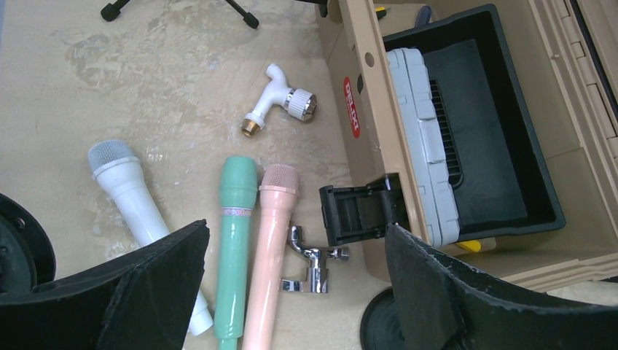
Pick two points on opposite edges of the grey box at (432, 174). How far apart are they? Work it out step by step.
Actual span ≈ 19.2 cm
Edge pixels: (404, 48), (448, 244)
Span in pixels = √((448 - 404)² + (244 - 48)²) = 201 px
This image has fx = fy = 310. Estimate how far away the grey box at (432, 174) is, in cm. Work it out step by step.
Depth = focal length × actual span / span in pixels = 310 × 19.2 / 201 = 29.6 cm
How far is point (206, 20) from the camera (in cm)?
44.2
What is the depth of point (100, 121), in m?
0.38
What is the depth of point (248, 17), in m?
0.44
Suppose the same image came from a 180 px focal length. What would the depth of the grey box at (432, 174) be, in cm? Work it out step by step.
Depth = focal length × actual span / span in pixels = 180 × 19.2 / 201 = 17.2 cm
